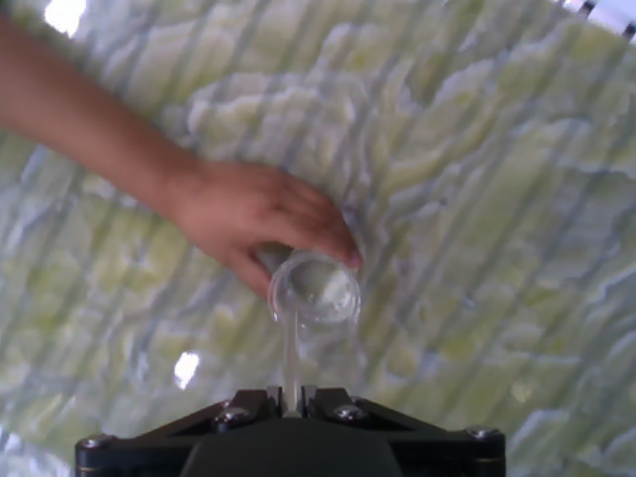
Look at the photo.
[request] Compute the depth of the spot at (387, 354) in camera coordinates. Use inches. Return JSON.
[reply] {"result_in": 22.4}
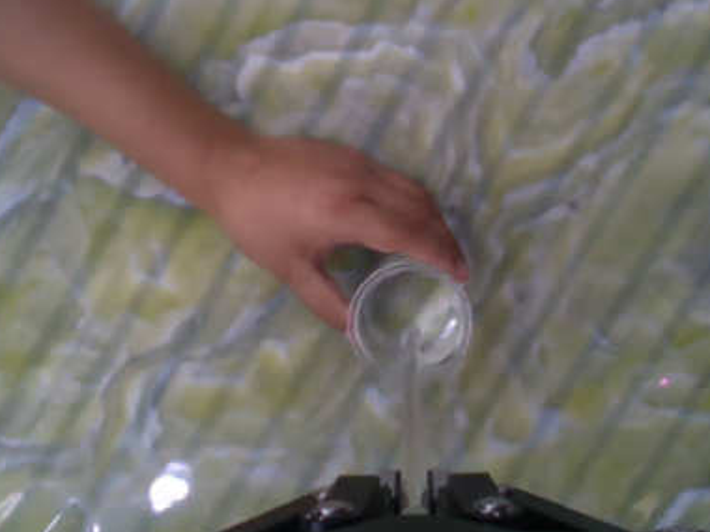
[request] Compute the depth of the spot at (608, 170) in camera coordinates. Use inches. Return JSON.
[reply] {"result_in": 21.4}
